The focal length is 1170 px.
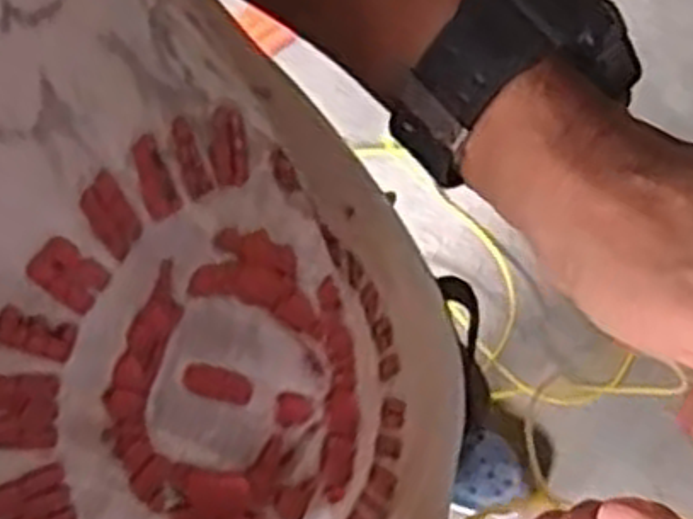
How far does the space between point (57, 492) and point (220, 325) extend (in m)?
0.052

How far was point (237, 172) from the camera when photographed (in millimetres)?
268

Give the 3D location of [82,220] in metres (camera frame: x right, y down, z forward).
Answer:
(-0.050, -0.007, 0.234)

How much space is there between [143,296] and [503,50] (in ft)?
0.390

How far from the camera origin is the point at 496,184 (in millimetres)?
319

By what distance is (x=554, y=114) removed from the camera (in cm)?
30.3

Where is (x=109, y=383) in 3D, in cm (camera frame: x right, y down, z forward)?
(-4.9, 2.6, 24.9)

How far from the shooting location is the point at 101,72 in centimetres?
23.2

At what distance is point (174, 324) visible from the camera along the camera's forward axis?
25.9cm

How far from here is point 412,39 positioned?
12.69 inches

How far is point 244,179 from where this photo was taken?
27.0cm

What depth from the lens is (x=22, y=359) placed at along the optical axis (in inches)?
9.18

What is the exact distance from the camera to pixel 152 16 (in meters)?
0.245

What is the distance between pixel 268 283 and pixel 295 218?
0.057ft

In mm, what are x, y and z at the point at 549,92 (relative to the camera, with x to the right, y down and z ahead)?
(53, -43, 304)
